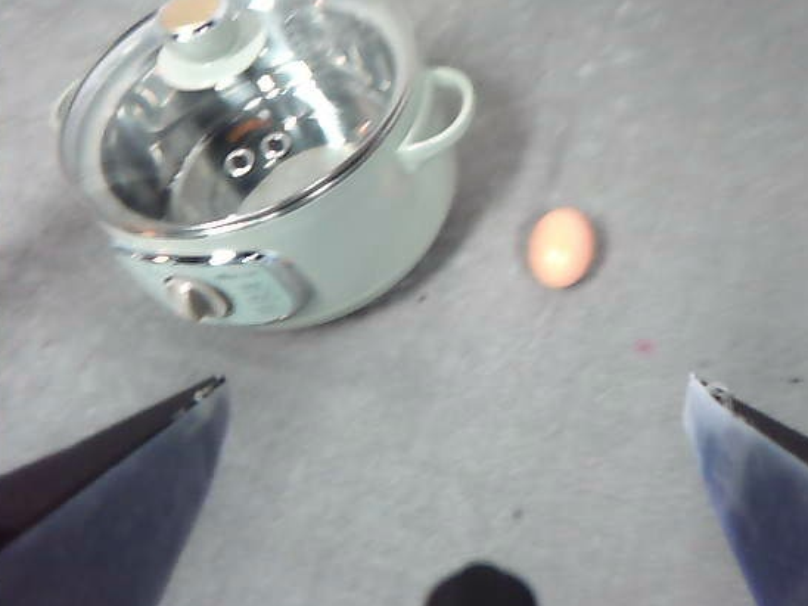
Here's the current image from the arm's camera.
> Does the egg measure wider than 3 inches across? Reply YES or NO.
NO.
> Set the gripper width for the pot: how wide is it? Give it in inches.
9.6
> What is the direct line distance between the pot at [263, 134] and the egg at [561, 249]? Give it in inches.
9.9
> Please tell me how long the lid is. Give it in inches.
8.8
